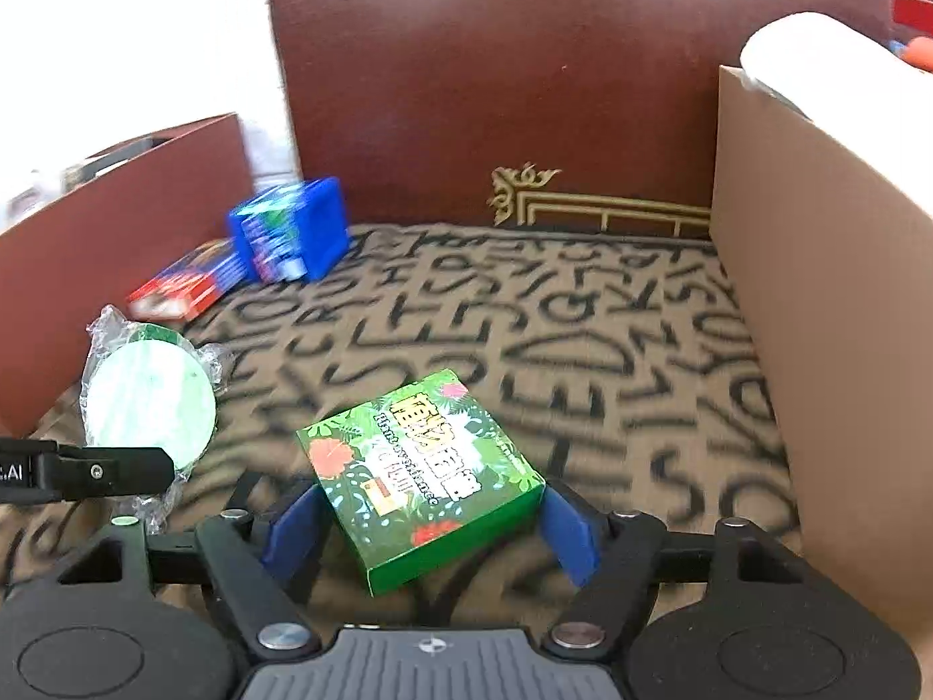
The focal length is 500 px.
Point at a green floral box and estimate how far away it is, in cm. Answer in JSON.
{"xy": [419, 472], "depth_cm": 13.3}
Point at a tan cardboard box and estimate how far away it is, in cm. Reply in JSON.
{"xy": [834, 312], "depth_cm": 12.4}
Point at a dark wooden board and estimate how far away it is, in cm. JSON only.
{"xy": [520, 71], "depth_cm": 28.1}
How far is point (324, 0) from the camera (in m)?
0.278
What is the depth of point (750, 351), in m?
0.207
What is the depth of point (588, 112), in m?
0.284
